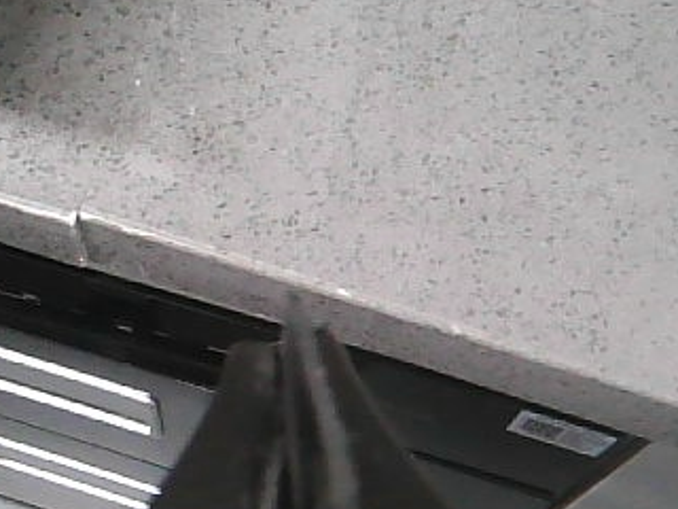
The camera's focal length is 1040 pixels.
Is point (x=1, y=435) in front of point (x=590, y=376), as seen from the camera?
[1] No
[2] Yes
[1] No
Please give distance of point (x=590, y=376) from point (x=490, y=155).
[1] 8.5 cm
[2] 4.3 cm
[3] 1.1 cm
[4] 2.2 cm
[1] 8.5 cm
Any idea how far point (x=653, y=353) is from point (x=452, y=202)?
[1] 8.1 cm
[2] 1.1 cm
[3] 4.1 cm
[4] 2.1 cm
[1] 8.1 cm
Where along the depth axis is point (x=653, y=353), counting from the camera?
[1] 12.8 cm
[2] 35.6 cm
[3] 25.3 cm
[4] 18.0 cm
[2] 35.6 cm
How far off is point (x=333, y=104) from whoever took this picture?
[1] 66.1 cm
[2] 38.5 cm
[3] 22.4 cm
[2] 38.5 cm
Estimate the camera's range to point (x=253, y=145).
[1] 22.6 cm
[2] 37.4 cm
[2] 37.4 cm
